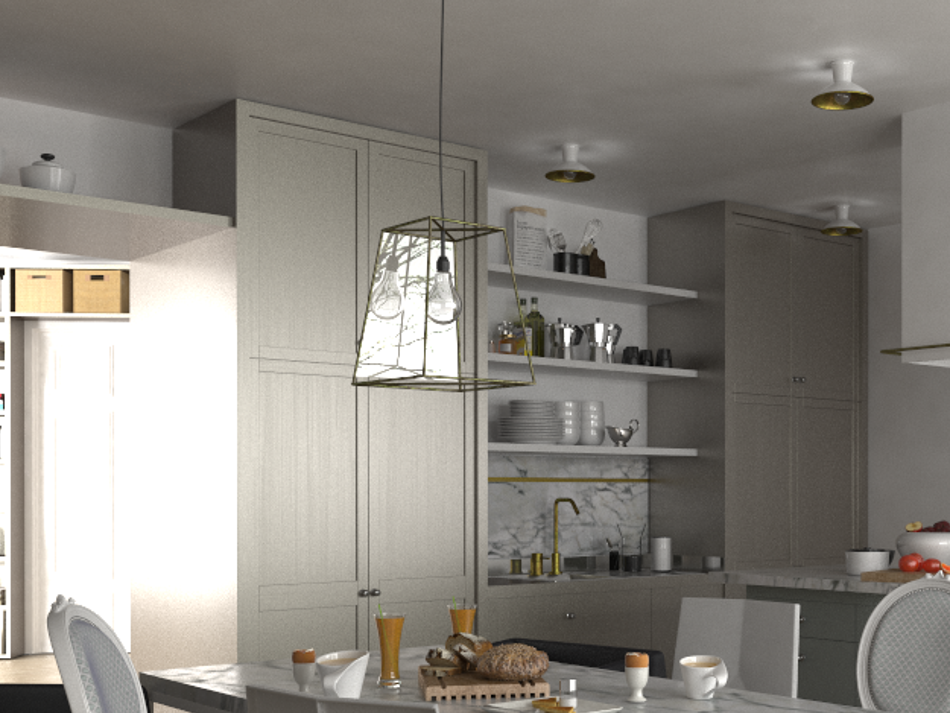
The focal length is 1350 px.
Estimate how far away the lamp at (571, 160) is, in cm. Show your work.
Edge pixels: (544, 174), (594, 174)
Actual span ≈ 19.5 cm
Span in the image = 594 − 544 = 50 px
Distance = focal length × actual span ÷ span in the image = 1350 × 19.5 ÷ 50 = 526.5 cm
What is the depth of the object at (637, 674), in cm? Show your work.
Edge pixels: (636, 652), (636, 702)
Actual span ≈ 10.5 cm
Span in the image = 702 − 652 = 50 px
Distance = focal length × actual span ÷ span in the image = 1350 × 10.5 ÷ 50 = 283.5 cm
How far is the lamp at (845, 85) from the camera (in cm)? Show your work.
Edge pixels: (811, 99), (873, 99)
Actual span ≈ 19.7 cm
Span in the image = 873 − 811 = 62 px
Distance = focal length × actual span ÷ span in the image = 1350 × 19.7 ÷ 62 = 429.0 cm
